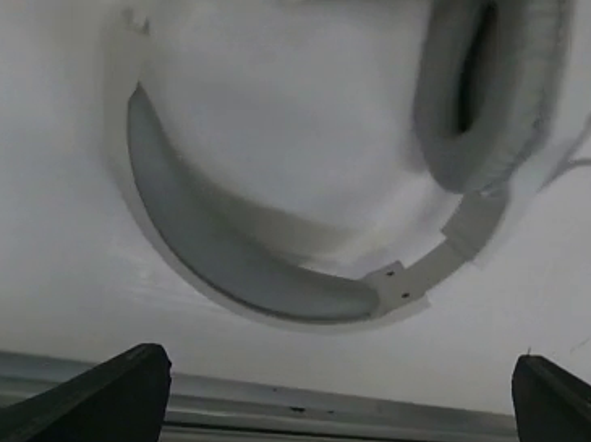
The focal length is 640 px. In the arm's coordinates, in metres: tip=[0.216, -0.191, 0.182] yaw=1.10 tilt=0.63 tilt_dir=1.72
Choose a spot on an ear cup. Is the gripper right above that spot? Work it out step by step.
Ear cup: pixel (497, 41)
Where the gripper would land: (171, 177)
Error right in the image ~ 0.133 m
Error up in the image ~ 0.047 m
Image right, in the arm's axes = (cos(yaw), sin(yaw)) = (cos(1.10), sin(1.10)) = (0.454, 0.891)
Image up, in the arm's axes = (-sin(yaw), cos(yaw)) = (-0.891, 0.454)
Move = error right * image right + error up * image up = 0.133 * (0.454, 0.891) + 0.047 * (-0.891, 0.454) = (0.019, 0.140) m
New position = tip + move = (0.216, -0.191) + (0.019, 0.140) = (0.235, -0.051) m
Length of the move = sqrt(0.019**2 + 0.140**2) = 0.141 m
Lined up (within 0.02 m)? 0.141 >= 0.02, so no
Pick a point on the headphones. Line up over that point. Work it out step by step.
Headphones: pixel (518, 13)
Where the gripper would land: (171, 177)
Error right in the image ~ 0.132 m
Error up in the image ~ 0.059 m
Image right, in the arm's axes = (cos(yaw), sin(yaw)) = (cos(1.10), sin(1.10)) = (0.454, 0.891)
Image up, in the arm's axes = (-sin(yaw), cos(yaw)) = (-0.891, 0.454)
Move = error right * image right + error up * image up = 0.132 * (0.454, 0.891) + 0.059 * (-0.891, 0.454) = (0.007, 0.144) m
New position = tip + move = (0.216, -0.191) + (0.007, 0.144) = (0.223, -0.047) m
Length of the move = sqrt(0.007**2 + 0.144**2) = 0.144 m
Lined up to begin with (within 0.02 m)? 0.144 >= 0.02, so no
